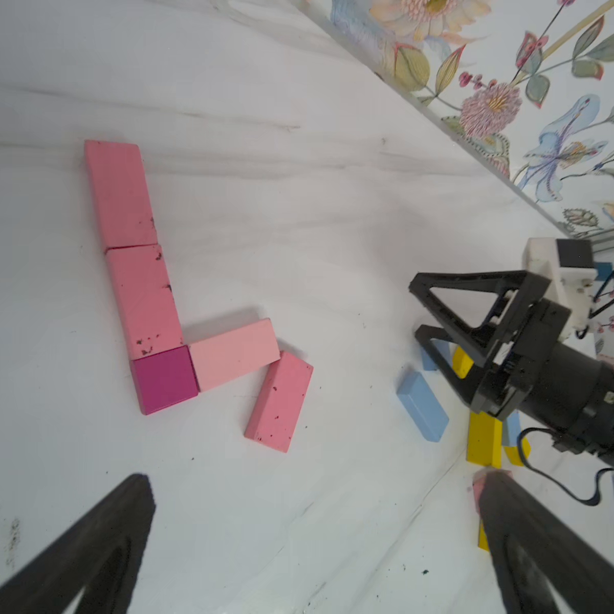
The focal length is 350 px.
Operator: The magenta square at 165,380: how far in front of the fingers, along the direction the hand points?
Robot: I'd say 9.5cm.
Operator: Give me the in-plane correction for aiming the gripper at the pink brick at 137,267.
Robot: I'd say 10.5cm left and 1.4cm up.
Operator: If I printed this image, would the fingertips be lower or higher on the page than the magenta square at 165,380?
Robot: In the image, the fingertips appear lower than the magenta square at 165,380.
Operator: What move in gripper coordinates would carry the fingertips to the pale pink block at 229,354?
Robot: It's 5.8cm left, 4.3cm down and 12.3cm forward in the gripper's frame.
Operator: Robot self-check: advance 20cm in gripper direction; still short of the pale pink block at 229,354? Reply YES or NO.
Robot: NO
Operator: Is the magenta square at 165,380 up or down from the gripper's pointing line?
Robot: In the end effector's frame, pointing straight at the magenta square at 165,380 requires the gripper to move down.
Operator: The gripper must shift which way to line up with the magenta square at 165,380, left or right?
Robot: Left!
